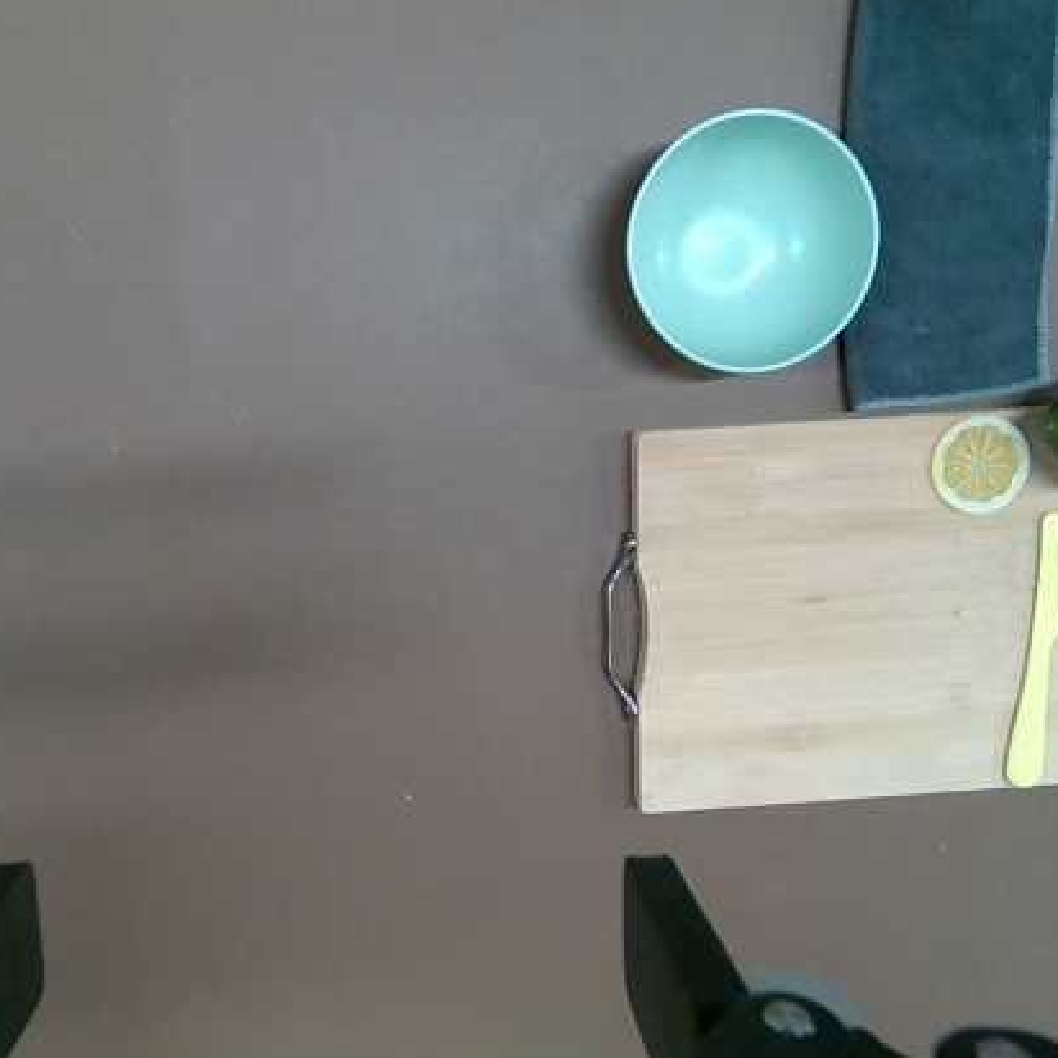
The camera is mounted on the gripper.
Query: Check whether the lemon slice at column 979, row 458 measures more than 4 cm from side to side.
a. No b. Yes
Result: b. Yes
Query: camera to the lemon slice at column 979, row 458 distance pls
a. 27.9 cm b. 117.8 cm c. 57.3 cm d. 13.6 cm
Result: c. 57.3 cm
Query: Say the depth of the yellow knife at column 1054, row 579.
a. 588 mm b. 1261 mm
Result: a. 588 mm
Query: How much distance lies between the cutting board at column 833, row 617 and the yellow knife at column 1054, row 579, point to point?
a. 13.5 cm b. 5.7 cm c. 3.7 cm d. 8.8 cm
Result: a. 13.5 cm
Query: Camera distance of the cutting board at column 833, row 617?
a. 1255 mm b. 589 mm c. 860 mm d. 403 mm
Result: b. 589 mm
